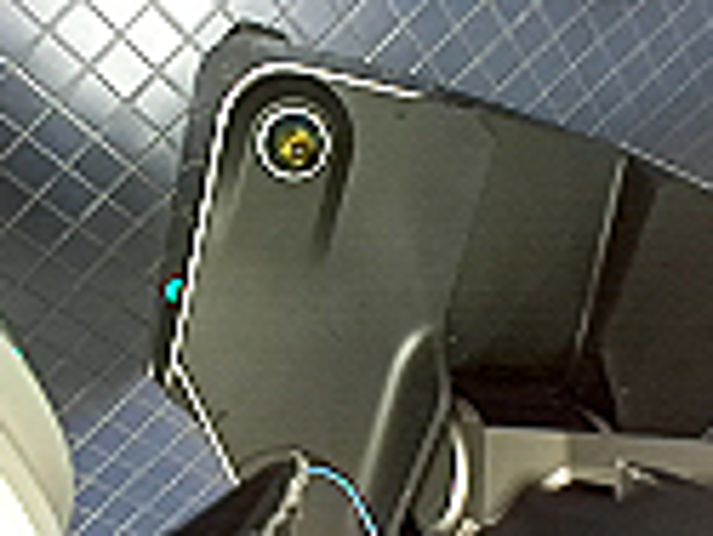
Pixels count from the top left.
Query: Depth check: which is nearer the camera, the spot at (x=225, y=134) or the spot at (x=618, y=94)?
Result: spot at (x=225, y=134)
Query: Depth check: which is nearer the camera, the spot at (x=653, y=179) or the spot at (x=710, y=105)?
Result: spot at (x=653, y=179)
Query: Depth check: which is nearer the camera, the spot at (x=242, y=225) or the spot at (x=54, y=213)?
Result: spot at (x=242, y=225)
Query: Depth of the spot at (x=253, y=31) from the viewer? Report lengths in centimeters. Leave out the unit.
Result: 56.3
